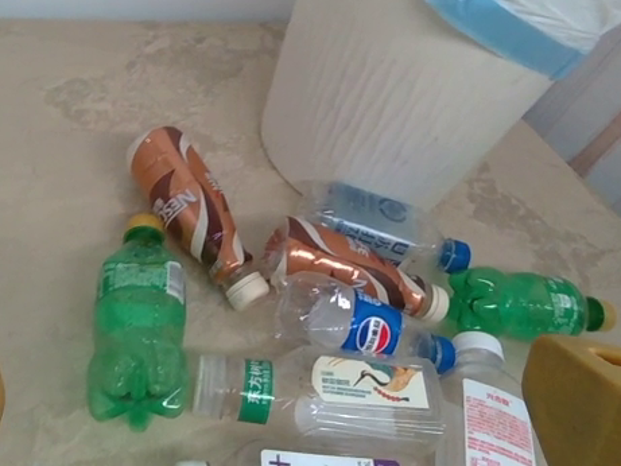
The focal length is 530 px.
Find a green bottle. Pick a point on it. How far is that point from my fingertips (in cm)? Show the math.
Where the fingertips would meet: pixel (257, 363), depth ~ 9.4 cm
Green bottle: pixel (138, 369), depth ~ 30.5 cm
Ahead = object depth - fingertip depth = 30.5 - 9.4 = 21.1 cm
Right of the fingertips ~ -6.8 cm
Down from the fingertips ~ 8.1 cm
Straight-line distance = sqrt(ahead**2 + right**2 + down**2) = sqrt(21.1**2 + (-6.8)**2 + 8.1**2) = 23.6 cm
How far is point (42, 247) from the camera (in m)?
0.412
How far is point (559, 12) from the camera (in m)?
0.343
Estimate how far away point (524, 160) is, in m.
0.703
